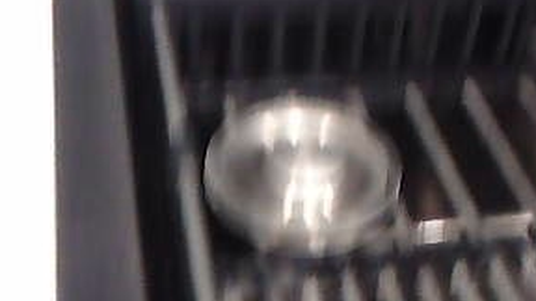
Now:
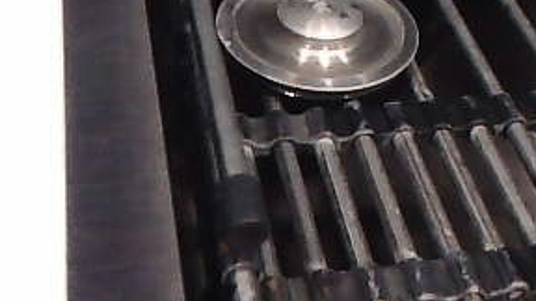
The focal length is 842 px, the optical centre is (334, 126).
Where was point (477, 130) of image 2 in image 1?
[458, 268]
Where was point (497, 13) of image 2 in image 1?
[478, 137]
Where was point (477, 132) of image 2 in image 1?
[458, 270]
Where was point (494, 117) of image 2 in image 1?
[476, 252]
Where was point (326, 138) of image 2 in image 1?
[311, 281]
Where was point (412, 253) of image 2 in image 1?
out of view
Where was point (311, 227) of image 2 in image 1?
out of view
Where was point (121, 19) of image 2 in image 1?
[113, 199]
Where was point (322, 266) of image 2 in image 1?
out of view
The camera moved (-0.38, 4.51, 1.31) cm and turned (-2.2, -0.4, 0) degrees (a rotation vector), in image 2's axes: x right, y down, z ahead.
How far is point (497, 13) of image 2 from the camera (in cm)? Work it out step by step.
Match in image 1: (478, 137)
Lens distortion: small
Corrected for the turn = (478, 137) rotated by (2.2, 0.4, 0) degrees = (484, 105)
Shift in y = 105 - 13 = 92 px
Pixels from centre = 105 - 126 = -21 px
Depth = (focal length · move down - pixels from centre · move ahead) / shift = (842 · 4.51 - (-21) · 1.31) / 92 = (3797.42 - (-27.51)) / 92 = 3824.93 / 92 = 41.6 cm
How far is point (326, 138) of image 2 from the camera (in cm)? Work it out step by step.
Match in image 1: (311, 281)
Lens distortion: small
Corrected for the turn = (311, 281) rotated by (2.2, 0.4, 0) degrees = (317, 248)
Shift in y = 248 - 138 = 110 px
Pixels from centre = 248 - 126 = 122 px
Depth = (focal length · move down - pixels from centre · move ahead) / shift = (842 · 4.51 - 122 · 1.31) / 110 = (3797.42 - 159.82) / 110 = 3637.6 / 110 = 33.1 cm
